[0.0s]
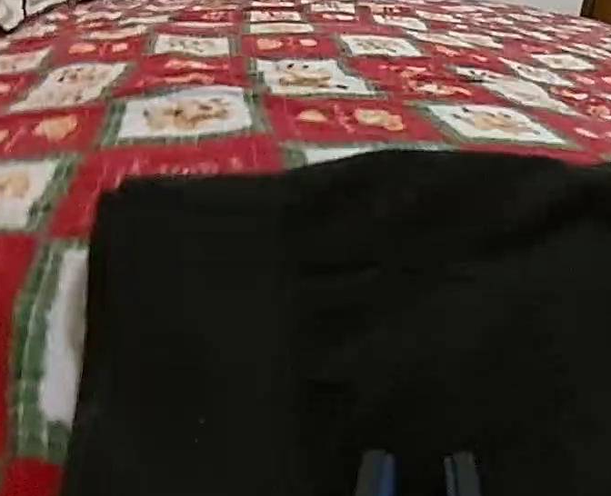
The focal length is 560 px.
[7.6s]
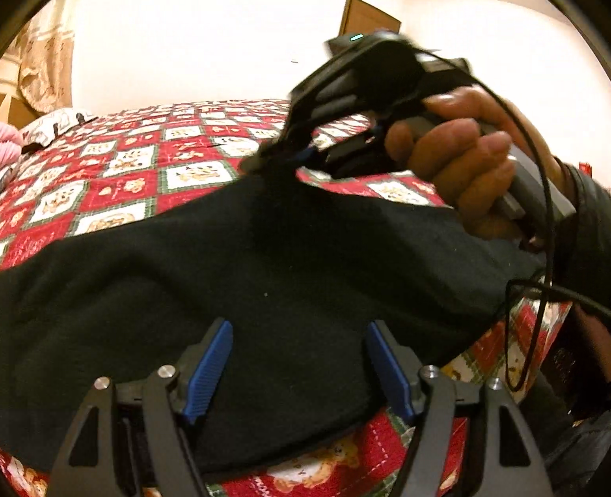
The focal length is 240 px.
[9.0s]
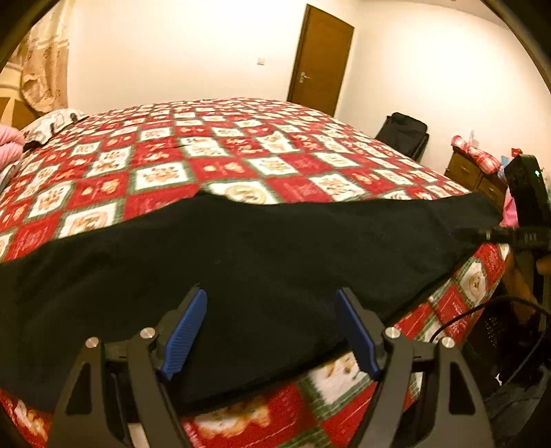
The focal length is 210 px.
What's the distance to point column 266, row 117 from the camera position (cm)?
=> 72.5 centimeters
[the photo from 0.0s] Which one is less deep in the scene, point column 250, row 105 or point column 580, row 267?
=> Point column 580, row 267
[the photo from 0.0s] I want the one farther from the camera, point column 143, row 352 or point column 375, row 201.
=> Point column 375, row 201
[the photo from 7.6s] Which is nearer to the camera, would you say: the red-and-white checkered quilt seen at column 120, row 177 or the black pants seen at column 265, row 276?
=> The black pants
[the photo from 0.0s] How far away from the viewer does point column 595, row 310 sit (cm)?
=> 13.8 centimeters
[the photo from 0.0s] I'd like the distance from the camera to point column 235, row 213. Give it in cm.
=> 15.8 centimeters
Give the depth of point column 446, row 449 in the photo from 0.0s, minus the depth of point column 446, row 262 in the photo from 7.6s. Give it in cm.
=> -8.4 centimeters
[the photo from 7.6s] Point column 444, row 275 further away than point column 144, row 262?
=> Yes
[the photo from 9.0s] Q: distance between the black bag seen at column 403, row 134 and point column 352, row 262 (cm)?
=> 247.4 centimeters
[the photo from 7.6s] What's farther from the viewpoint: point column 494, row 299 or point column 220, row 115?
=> Point column 220, row 115
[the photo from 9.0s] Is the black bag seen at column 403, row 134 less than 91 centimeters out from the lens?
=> No
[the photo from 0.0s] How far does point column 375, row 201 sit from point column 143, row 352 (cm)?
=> 7.9 centimeters
